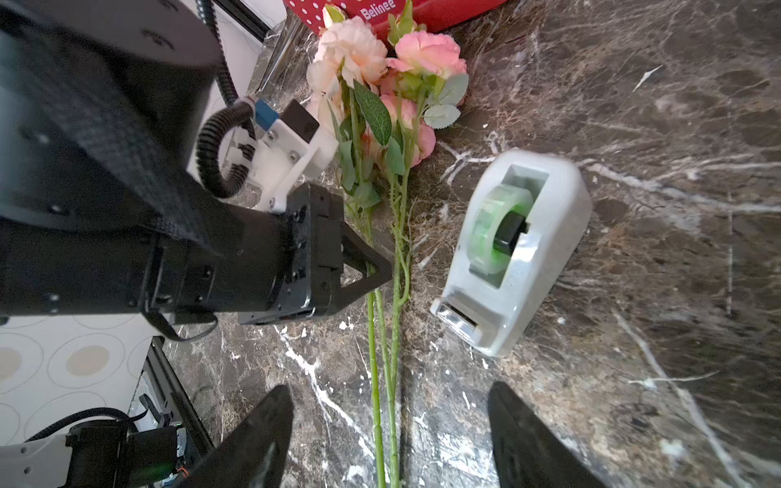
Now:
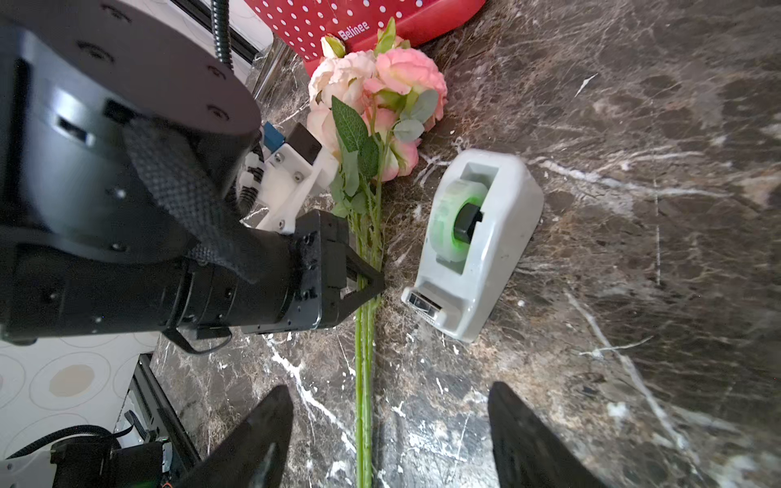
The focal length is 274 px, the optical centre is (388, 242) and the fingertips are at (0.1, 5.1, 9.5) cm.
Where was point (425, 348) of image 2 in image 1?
[450, 359]
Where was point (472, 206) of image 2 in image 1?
[516, 215]
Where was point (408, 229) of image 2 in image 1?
[433, 230]
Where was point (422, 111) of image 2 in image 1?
[450, 96]
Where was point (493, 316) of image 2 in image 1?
[528, 331]
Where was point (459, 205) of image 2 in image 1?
[502, 214]
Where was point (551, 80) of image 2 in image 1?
[604, 72]
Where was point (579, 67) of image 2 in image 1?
[640, 57]
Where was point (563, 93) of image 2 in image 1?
[619, 87]
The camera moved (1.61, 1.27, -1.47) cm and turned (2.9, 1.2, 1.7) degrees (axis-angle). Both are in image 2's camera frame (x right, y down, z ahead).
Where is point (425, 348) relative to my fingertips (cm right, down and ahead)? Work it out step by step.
In image 1: (450, 359)
Lens distortion: small
With the camera's turn undone = (450, 359) rotated by (-2.9, -1.2, -1.7) degrees = (449, 373)
Disparity in y = 373 − 348 = 25 px
Pixels from centre = 373 − 242 = 131 px
Depth = (focal length × move down − pixels from centre × move ahead) ÷ disparity = (274 × 1.27 − 131 × (-1.47)) ÷ 25 = (347.98 − (-192.57)) ÷ 25 = 540.55 ÷ 25 = 21.6 cm
Right of the camera ≈ 2.9 cm
Down from the camera ≈ 7.8 cm
Offset = (right, down, depth) − fingertips = (2.9, 7.8, 21.6) − (0.1, 5.1, 9.5) = (2.8, 2.7, 12.1) cm
Between the fingers? no
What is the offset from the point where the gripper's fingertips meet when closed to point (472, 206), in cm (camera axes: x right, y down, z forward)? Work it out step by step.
In image 1: (516, 215)
Lens distortion: small
With the camera's turn undone = (516, 215) rotated by (-2.9, -1.2, -1.7) degrees = (508, 225)
Disparity in x = 508 − 472 = 36 px
Pixels from centre = 508 − 388 = 120 px
Depth = (focal length × move right − pixels from centre × move ahead) ÷ disparity = (274 × 1.61 − 120 × (-1.47)) ÷ 36 = (441.14 − (-176.4)) ÷ 36 = 617.54 ÷ 36 = 17.2 cm
Right of the camera ≈ 5.2 cm
Down from the camera ≈ -2.1 cm
Offset = (right, down, depth) − fingertips = (5.2, -2.1, 17.2) − (0.1, 5.1, 9.5) = (5.1, -7.2, 7.7) cm
Between the fingers? no
